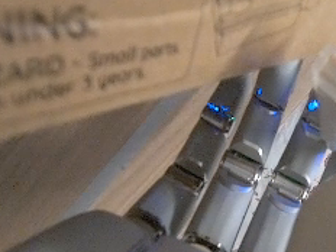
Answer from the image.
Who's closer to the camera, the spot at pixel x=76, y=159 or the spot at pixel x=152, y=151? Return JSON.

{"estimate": "spot at pixel x=76, y=159"}

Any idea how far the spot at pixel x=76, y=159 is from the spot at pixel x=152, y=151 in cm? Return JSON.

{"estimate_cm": 6.1}

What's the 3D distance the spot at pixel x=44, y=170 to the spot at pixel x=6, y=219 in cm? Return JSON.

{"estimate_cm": 3.3}

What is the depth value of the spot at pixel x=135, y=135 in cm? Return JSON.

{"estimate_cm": 21.7}

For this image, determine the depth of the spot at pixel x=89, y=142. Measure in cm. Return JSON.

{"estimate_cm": 19.3}

